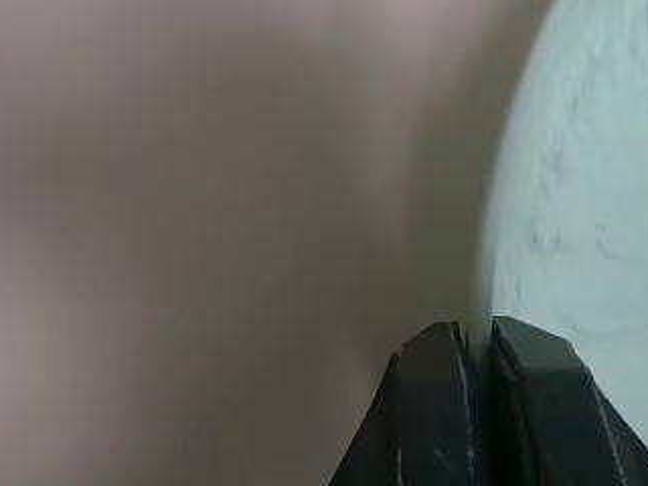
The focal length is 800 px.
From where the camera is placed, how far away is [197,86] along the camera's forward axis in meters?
0.117

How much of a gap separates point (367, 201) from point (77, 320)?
4.4cm

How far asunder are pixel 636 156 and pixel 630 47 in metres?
0.018

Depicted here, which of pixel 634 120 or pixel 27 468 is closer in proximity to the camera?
pixel 27 468

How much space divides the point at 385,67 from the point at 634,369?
6.0cm

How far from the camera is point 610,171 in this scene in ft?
0.396

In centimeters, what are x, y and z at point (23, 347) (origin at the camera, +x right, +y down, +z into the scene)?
(-3.7, 1.3, 10.3)

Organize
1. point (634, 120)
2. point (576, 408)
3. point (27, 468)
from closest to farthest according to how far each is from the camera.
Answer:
1. point (576, 408)
2. point (27, 468)
3. point (634, 120)

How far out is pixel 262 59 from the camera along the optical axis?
0.121 m

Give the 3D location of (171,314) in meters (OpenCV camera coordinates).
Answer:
(-0.020, 0.010, 0.109)

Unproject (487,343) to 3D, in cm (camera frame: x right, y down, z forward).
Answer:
(2.0, 1.3, 9.8)

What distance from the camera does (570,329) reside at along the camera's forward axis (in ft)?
0.373

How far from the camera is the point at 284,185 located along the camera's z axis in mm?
119

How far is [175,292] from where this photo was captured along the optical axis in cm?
11.0

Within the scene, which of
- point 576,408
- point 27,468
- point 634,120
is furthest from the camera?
point 634,120

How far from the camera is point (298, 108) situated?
4.78 inches

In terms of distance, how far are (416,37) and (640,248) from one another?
4.8 cm

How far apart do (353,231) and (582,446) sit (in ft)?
0.189

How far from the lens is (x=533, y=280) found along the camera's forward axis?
11.4cm

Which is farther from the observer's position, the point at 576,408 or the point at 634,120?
the point at 634,120

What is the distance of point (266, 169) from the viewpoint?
0.388 feet
